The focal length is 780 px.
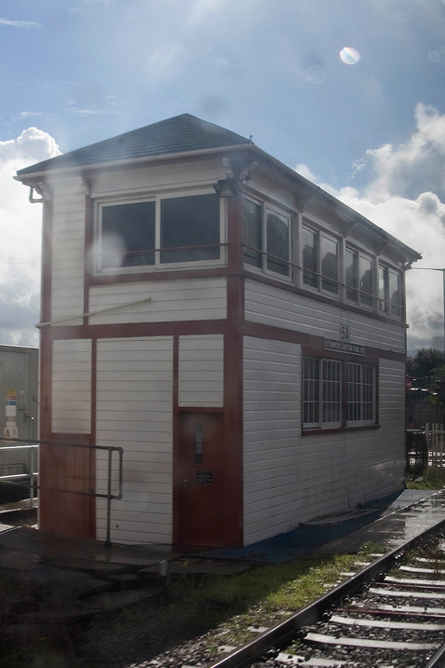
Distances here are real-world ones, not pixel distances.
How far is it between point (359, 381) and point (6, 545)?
32.4 feet

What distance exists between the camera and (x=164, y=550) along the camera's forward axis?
466 inches

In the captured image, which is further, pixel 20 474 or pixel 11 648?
pixel 20 474

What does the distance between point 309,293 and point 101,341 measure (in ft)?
14.3

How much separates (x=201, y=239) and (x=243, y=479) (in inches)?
154

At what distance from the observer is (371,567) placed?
967 cm

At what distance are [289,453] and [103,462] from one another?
3.40 m

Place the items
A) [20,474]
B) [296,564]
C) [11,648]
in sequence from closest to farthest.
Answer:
[11,648]
[296,564]
[20,474]

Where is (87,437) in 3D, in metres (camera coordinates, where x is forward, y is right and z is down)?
(13.12, -2.27, 1.74)

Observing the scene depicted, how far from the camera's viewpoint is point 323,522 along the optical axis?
14.8 m

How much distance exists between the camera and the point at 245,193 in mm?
12716

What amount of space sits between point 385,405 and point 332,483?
15.5 ft

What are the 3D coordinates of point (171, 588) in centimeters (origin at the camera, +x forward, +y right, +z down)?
(918, -60, 298)

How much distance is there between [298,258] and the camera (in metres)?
14.7

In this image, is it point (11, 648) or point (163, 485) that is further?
point (163, 485)

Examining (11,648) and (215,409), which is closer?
(11,648)

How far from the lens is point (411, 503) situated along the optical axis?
17350 millimetres

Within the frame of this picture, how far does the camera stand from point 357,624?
7.57 meters

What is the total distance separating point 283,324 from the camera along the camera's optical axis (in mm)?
14051

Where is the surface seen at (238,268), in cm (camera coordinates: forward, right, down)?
(1236, 26, -104)

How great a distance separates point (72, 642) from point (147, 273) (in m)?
7.02

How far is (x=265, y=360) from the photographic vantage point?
13.3 metres

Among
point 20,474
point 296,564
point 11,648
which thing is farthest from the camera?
point 20,474
